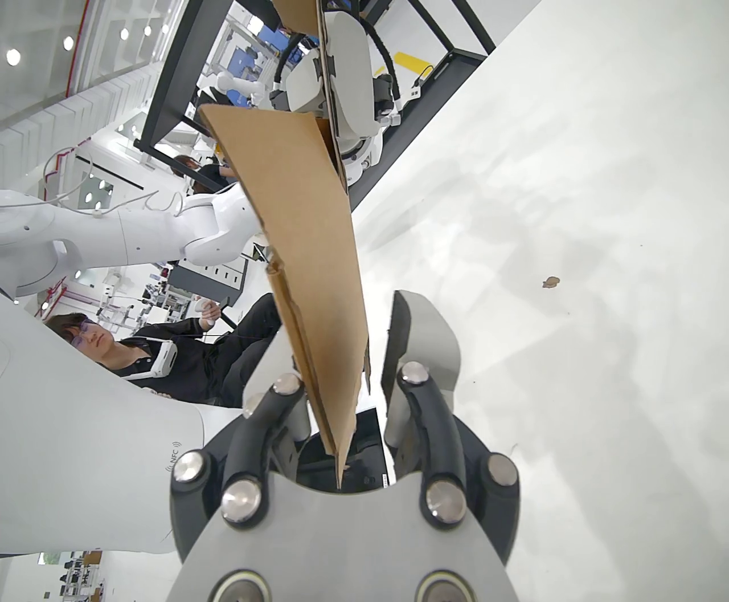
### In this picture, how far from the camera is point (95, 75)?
Approximately 3513 mm

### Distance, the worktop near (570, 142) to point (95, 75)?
Approximately 5899 mm

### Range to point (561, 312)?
Approximately 233 mm

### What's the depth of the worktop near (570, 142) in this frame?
Approximately 274 mm

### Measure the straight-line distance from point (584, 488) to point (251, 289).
Approximately 2894 mm

